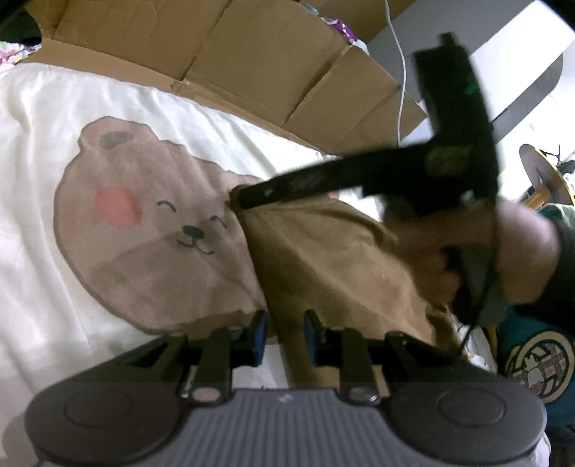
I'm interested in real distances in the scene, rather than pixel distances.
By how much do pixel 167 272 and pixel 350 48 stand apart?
0.453m

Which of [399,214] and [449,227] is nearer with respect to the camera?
[449,227]

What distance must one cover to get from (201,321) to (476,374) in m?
0.141

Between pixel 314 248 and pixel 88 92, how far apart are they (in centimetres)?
28.4

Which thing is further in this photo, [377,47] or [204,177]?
[377,47]

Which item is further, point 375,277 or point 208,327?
point 375,277

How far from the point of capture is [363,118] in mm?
462

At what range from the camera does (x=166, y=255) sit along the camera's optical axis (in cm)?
15.8

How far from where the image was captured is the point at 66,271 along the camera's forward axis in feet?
0.354

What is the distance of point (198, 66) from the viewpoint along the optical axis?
0.347m

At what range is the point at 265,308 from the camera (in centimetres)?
18.5

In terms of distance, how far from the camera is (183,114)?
0.839ft

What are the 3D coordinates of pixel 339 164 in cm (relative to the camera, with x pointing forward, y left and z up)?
(13.1, -2.8, 4.6)

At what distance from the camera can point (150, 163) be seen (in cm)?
18.9

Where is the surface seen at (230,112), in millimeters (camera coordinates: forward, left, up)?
(390, 89, 234)

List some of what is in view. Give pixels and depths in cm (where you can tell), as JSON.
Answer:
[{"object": "cream bedsheet", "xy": [40, 200]}, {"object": "brown garment", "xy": [323, 258], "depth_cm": 23.2}]

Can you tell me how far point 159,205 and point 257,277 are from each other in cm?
9.0

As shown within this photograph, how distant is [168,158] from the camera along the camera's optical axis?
20.5cm
